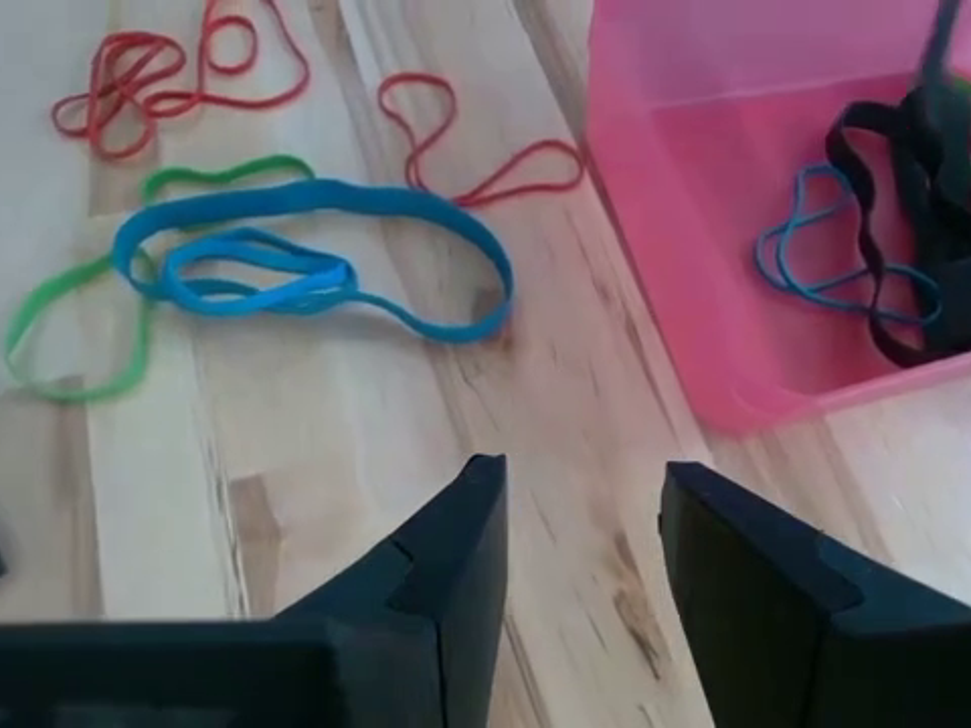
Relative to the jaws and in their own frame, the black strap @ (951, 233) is 185 mm right, 7 mm up and 209 mm forward.
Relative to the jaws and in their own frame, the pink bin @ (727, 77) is 89 mm right, 76 mm up and 262 mm forward.
